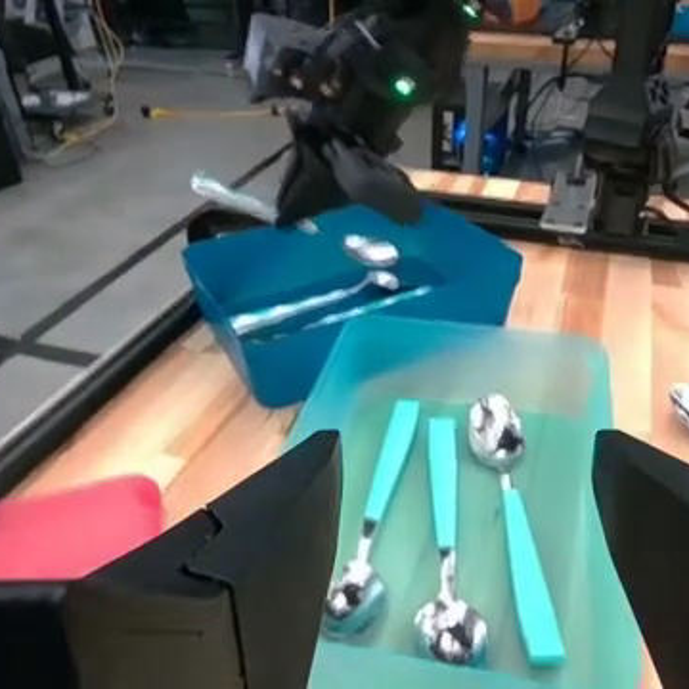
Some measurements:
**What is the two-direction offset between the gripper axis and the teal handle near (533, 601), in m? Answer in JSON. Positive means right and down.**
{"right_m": 0.054, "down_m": 0.182}

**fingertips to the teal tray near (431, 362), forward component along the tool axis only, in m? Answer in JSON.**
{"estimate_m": 0.332}

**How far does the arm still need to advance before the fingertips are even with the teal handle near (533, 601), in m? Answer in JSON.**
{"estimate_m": 0.167}

